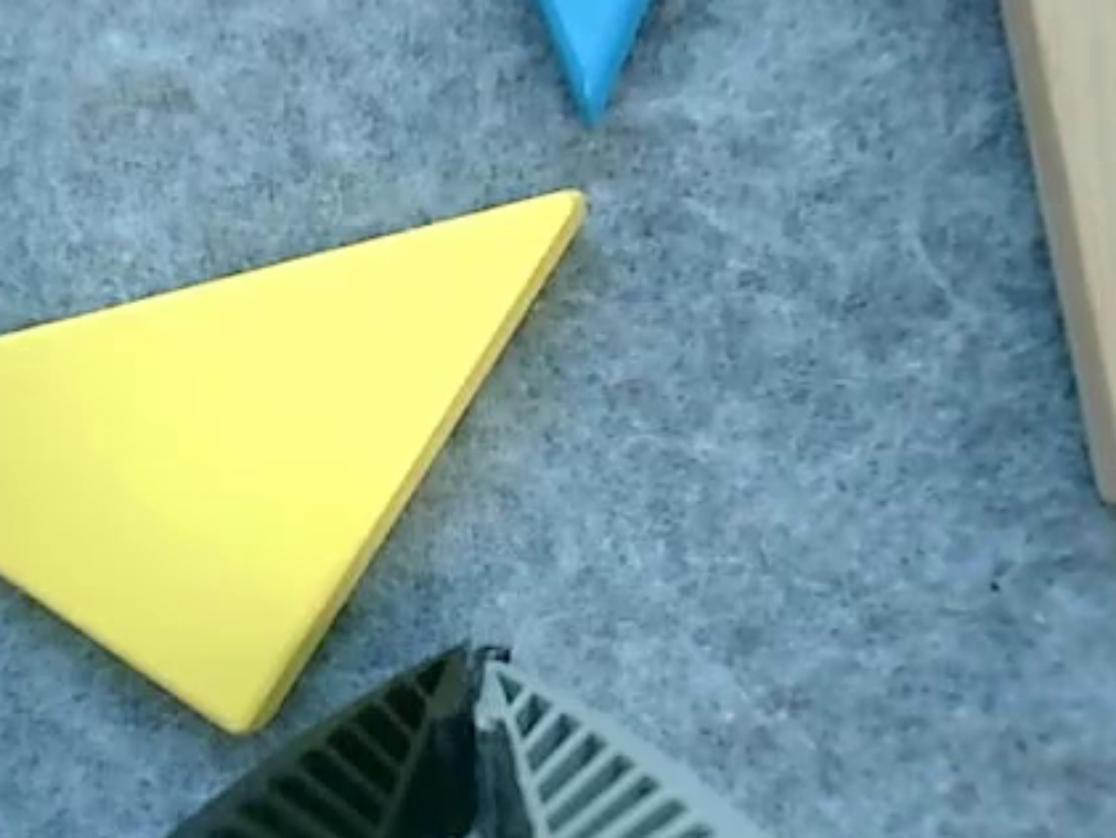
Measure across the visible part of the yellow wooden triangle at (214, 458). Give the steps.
Real size ≈ 4.5 cm
Endpoints: (172, 293), (278, 704)
Size in pixels = √((278 − 172)² + (704 − 293)²) = 424 px
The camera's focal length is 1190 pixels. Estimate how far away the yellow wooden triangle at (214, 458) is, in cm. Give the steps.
Distance = focal length × real size ÷ size in pixels = 1190 × 4.5 ÷ 424 = 12.6 cm
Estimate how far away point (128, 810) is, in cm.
13.2
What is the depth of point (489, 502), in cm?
13.0
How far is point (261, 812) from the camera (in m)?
0.097
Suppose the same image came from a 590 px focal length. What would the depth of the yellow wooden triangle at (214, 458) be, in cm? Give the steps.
Distance = focal length × real size ÷ size in pixels = 590 × 4.5 ÷ 424 = 6.3 cm
